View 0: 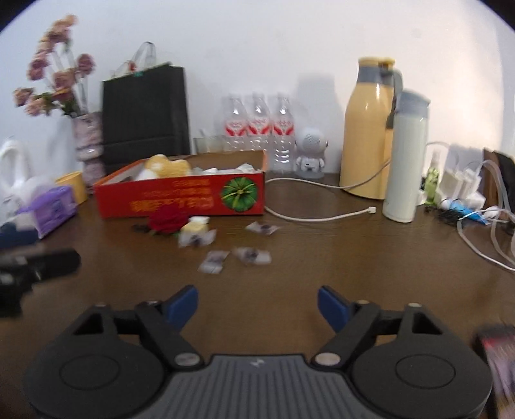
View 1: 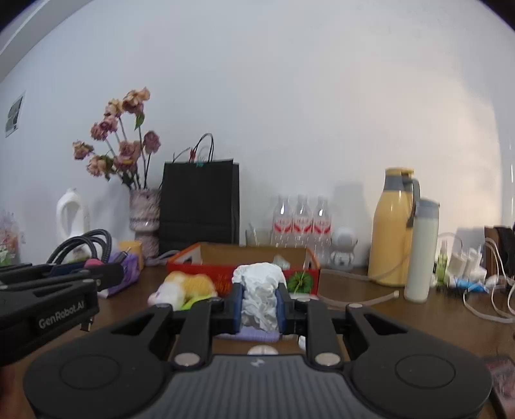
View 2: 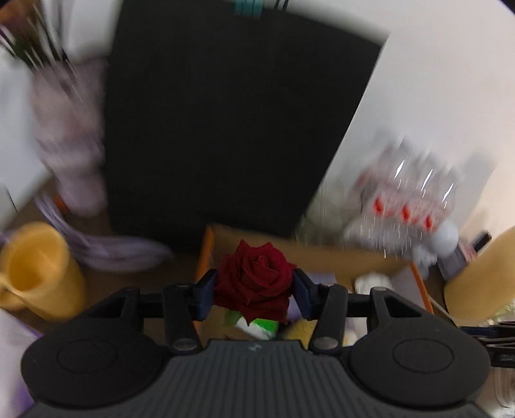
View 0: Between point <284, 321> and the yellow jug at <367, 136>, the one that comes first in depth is point <284, 321>.
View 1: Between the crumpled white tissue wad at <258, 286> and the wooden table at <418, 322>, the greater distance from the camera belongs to the wooden table.
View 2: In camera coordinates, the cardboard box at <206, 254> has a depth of 0.26 m.
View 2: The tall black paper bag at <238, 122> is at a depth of 0.22 m.
